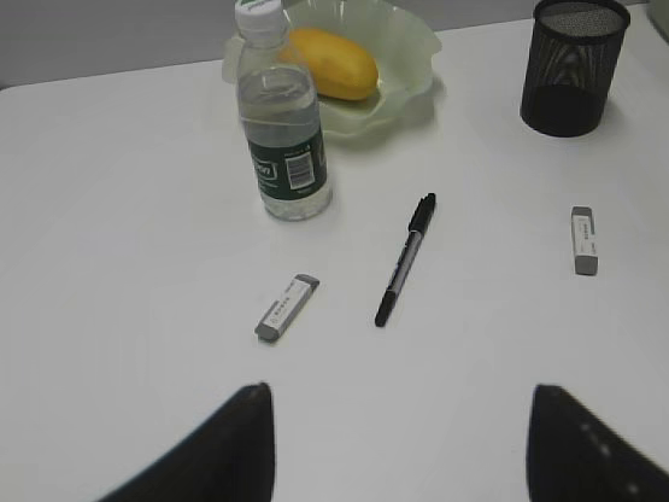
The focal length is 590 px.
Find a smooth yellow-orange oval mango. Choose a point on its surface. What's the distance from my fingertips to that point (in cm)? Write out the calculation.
Where the fingertips would meet: pixel (397, 423), depth ≈ 12.0 cm
Smooth yellow-orange oval mango: pixel (344, 69), depth ≈ 57.1 cm
Ahead = object depth − fingertip depth = 57.1 − 12.0 = 45.1 cm
Right of the fingertips ≈ -4.3 cm
Down from the fingertips ≈ -22.2 cm
Straight-line distance = √(ahead² + right² + down²) = √(45.1² + (-4.3)² + (-22.2)²) = 50.5 cm
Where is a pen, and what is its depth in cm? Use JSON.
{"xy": [418, 223], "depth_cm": 47.9}
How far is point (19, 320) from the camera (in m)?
0.440
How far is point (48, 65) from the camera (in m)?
0.641
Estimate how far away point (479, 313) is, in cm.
42.8
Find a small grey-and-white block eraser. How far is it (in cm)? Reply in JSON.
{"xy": [582, 222], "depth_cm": 47.1}
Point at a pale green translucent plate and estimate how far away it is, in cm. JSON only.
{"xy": [403, 45], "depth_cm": 62.0}
